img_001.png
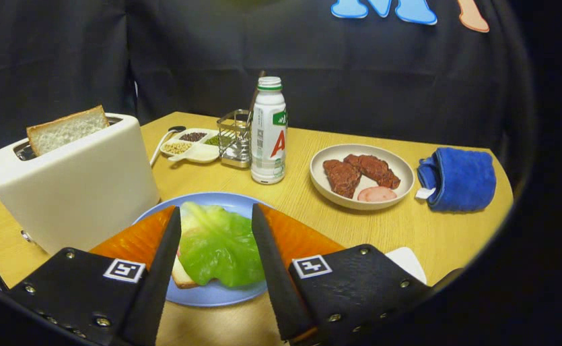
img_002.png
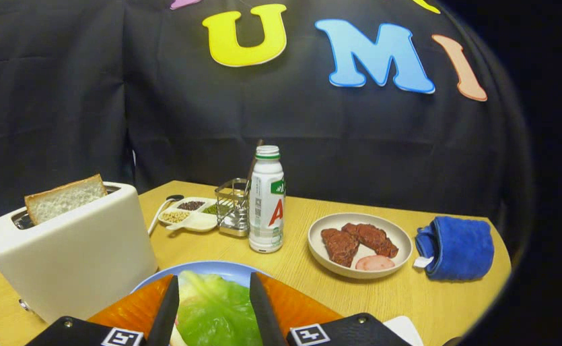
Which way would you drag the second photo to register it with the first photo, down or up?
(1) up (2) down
1
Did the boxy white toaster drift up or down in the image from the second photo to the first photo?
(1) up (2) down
1
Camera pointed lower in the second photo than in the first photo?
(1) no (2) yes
1
